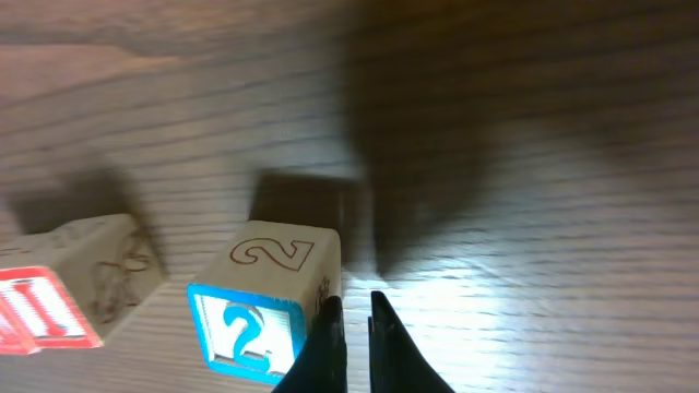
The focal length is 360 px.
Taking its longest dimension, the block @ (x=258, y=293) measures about 0.044 m.
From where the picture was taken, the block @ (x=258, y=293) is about 0.078 m away.
